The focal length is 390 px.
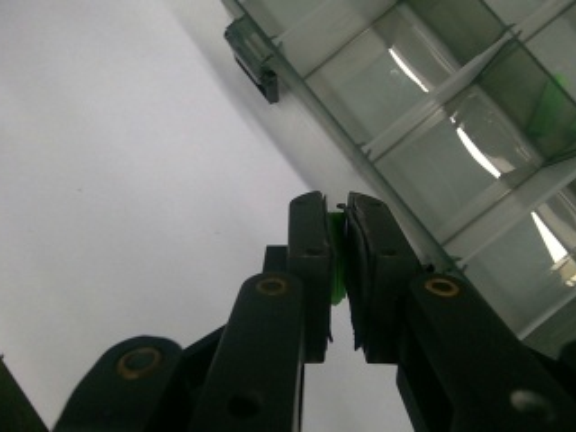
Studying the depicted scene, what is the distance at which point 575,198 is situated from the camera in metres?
0.155

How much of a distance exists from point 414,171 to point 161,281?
12.2cm

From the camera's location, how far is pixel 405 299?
0.074 m

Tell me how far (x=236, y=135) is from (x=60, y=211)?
91 mm

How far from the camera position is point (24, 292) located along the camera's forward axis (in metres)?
0.187

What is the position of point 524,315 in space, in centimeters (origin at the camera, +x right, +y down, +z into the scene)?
(9.8, 4.1, 15.7)

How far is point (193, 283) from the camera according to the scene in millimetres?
176

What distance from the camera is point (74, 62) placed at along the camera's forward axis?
7.46 inches

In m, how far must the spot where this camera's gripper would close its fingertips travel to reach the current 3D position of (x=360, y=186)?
0.063

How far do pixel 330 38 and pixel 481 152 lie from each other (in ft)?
0.259

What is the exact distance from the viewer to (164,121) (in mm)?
182

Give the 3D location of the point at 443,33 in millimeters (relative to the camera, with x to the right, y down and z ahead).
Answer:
(66, -77, 161)

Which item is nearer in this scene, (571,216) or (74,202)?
(571,216)

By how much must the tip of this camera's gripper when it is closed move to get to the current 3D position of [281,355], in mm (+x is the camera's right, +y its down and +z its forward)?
(-14, 13, -56)

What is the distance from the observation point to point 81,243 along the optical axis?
0.184 metres

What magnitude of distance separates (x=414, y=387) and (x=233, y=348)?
0.115ft

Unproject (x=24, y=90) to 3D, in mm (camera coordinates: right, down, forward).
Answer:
(-127, -60, 192)

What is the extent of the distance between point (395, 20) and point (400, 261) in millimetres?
136

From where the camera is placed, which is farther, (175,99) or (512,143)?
(175,99)

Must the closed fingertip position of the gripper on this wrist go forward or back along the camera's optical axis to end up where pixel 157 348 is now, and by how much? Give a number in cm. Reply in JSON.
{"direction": "back", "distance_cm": 5.1}

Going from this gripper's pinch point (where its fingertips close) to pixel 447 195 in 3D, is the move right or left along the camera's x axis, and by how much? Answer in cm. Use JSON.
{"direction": "right", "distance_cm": 5.4}

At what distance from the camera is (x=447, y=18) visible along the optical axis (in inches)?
5.92

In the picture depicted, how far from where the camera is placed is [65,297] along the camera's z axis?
0.604 ft

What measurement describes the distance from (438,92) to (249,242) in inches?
3.82
